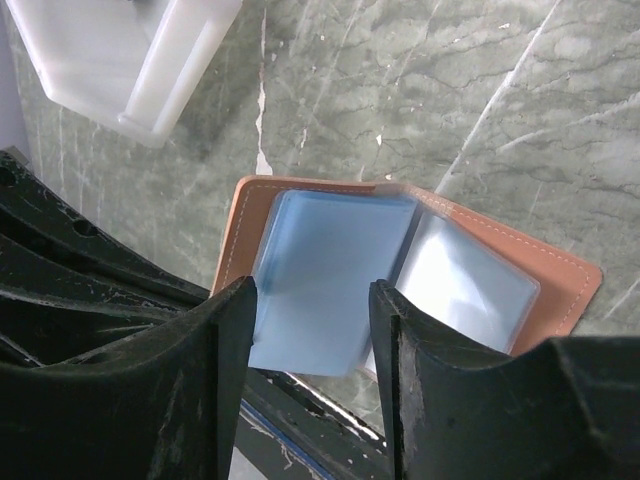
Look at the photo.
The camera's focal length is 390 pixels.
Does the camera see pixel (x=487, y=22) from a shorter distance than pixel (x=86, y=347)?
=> yes
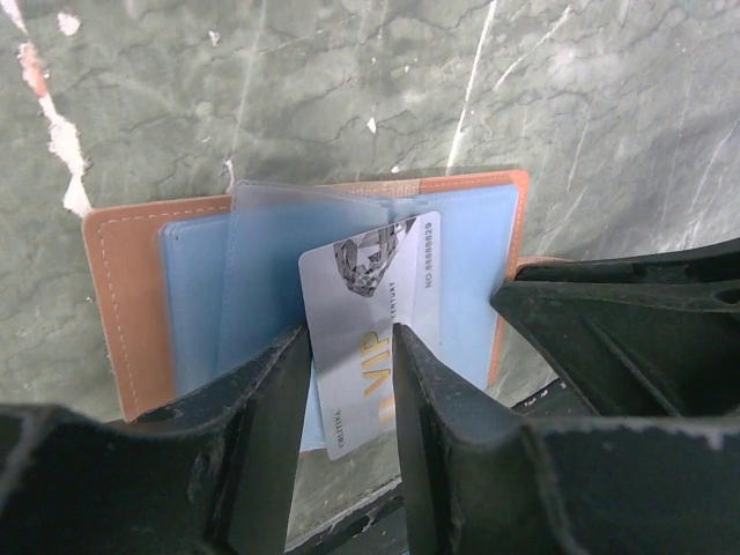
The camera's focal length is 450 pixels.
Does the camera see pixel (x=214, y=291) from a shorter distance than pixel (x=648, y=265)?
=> yes
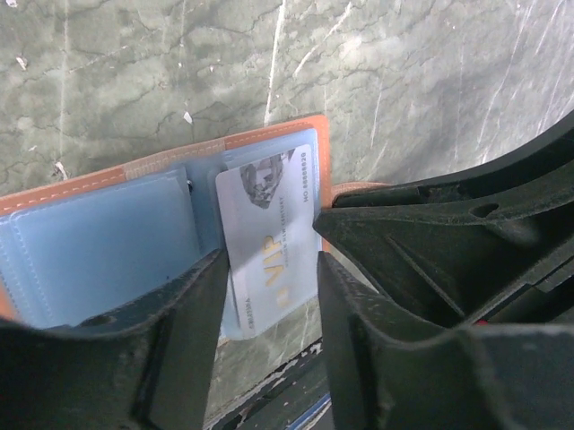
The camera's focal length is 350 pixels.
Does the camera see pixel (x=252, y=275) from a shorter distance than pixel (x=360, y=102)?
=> yes
